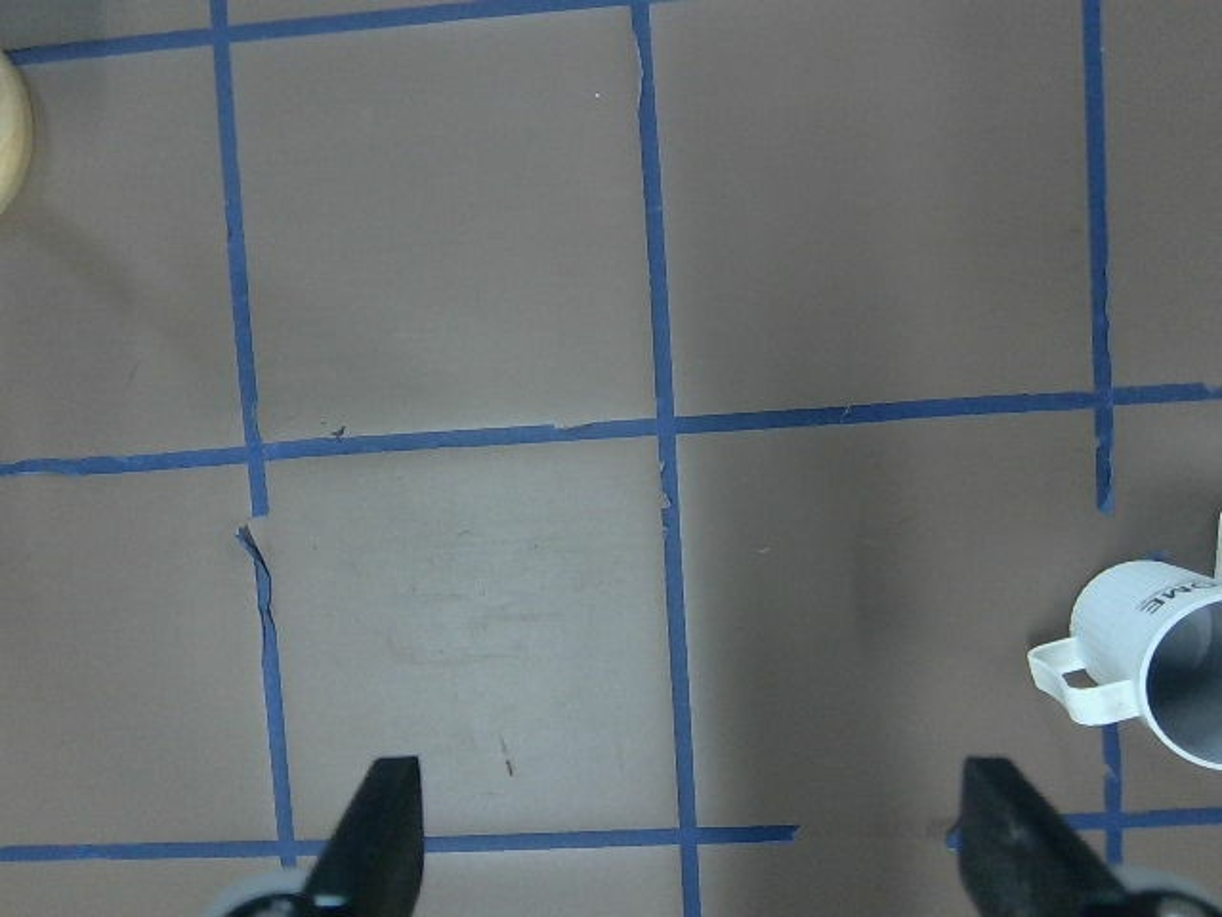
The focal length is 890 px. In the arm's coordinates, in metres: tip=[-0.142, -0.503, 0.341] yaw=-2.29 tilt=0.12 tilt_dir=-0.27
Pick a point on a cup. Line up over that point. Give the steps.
Cup: pixel (1148, 616)
Spot straight below the gripper: (675, 557)
Gap right in the picture ≈ 0.225 m
Gap up in the picture ≈ -0.025 m
Picture right, in the arm's axes = (cos(yaw), sin(yaw)) = (cos(-2.29), sin(-2.29)) = (-0.659, -0.752)
Picture up, in the arm's axes = (-sin(yaw), cos(yaw)) = (0.752, -0.659)
Move = gap right × picture right + gap up × picture up = 0.225 × (-0.659, -0.752) + (-0.025) × (0.752, -0.659) = (-0.167, -0.153) m
New position = tip + move = (-0.142, -0.503) + (-0.167, -0.153) = (-0.309, -0.656) m
Distance to move = √((-0.167)² + (-0.153)²) = 0.226 m
Already lined up (within 0.02 m)? 0.226 ≥ 0.02, so no
